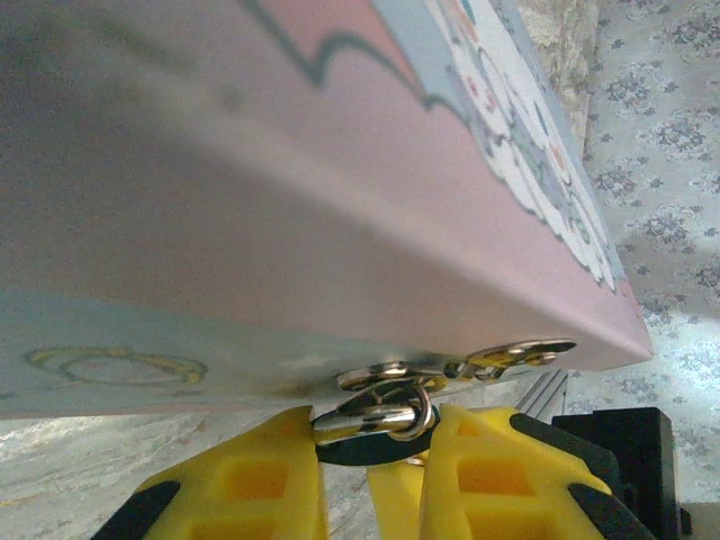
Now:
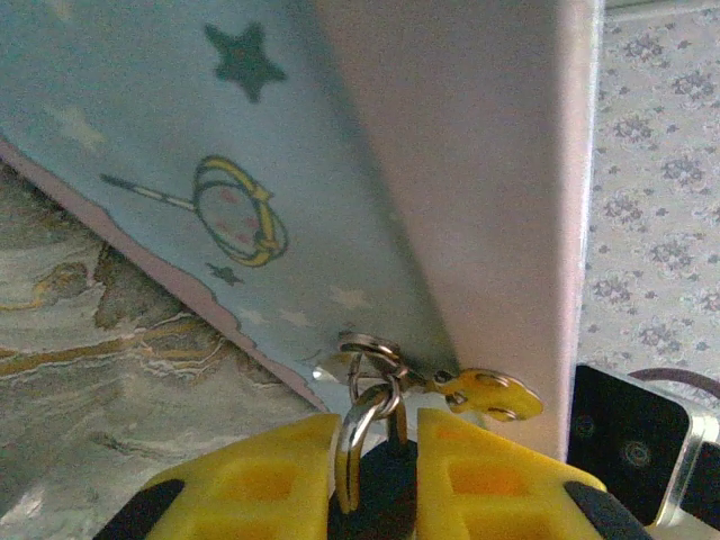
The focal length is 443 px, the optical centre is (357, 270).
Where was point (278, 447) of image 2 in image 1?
on the gripper
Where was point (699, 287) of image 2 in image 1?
out of view
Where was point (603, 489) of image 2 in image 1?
on the gripper
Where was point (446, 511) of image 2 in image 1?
on the gripper
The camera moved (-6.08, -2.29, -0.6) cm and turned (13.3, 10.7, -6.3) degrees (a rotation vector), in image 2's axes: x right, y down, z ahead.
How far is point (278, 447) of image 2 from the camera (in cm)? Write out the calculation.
Match in image 1: it moves with the camera, so can't triangulate
Estimated depth ~ 7.4 cm
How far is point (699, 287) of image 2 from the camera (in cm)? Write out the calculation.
Match in image 1: out of view, so can't triangulate
Estimated depth ~ 55.1 cm
